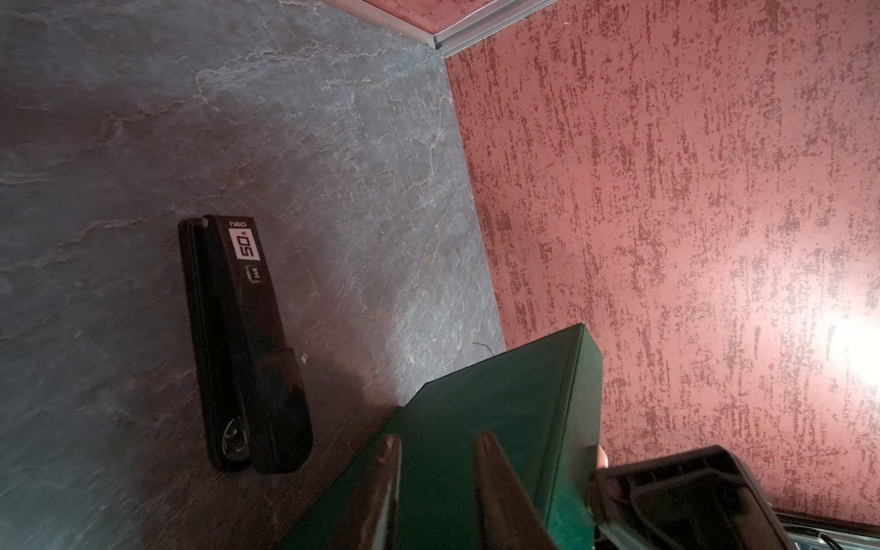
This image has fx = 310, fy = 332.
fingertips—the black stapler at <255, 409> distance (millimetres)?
approx. 128 mm
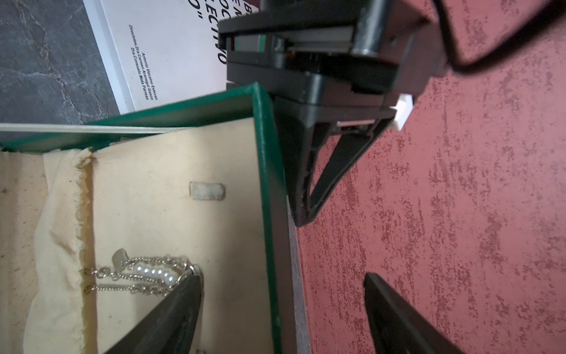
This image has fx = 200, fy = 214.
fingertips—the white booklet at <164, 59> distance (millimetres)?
approx. 225 mm
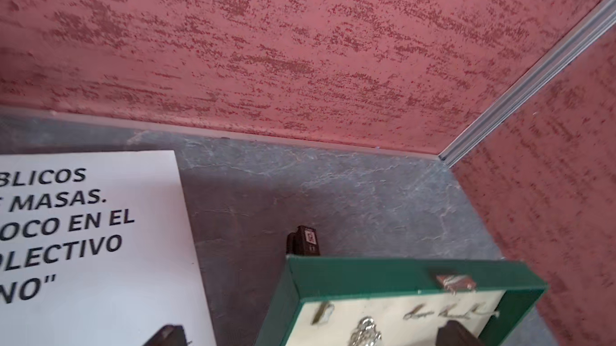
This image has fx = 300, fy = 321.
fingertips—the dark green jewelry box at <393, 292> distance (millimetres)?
approx. 100 mm
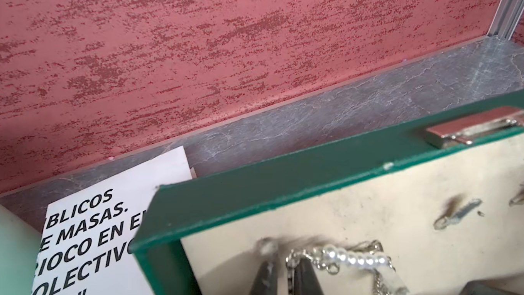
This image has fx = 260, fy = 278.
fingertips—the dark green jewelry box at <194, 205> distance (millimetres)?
approx. 41 mm
